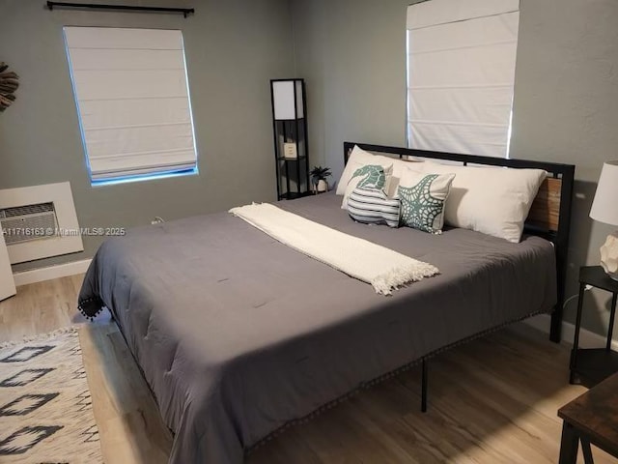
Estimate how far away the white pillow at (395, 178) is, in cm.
304.1
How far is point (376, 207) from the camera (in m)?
2.814
